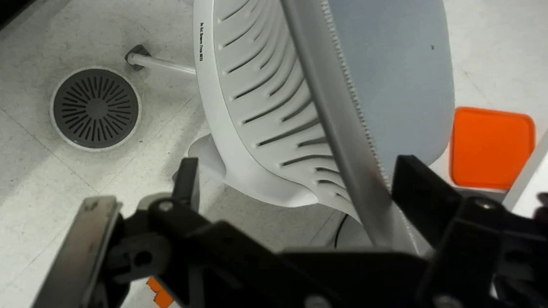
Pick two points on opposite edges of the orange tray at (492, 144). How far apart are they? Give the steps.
True size ≈ 30.6 cm
Edge pixels: (487, 187), (496, 111)
Size in pixels = sqrt((496 - 487)^2 + (187 - 111)^2) = 77 px
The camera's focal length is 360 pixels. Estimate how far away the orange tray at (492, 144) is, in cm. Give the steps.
Distance = focal length * true size / size in pixels = 360 * 30.6 / 77 = 143.1 cm
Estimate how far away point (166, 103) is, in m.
1.080
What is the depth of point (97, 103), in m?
1.022
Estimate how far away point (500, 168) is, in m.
1.409
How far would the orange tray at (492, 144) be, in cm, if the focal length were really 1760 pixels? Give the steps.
Distance = focal length * true size / size in pixels = 1760 * 30.6 / 77 = 699.4 cm
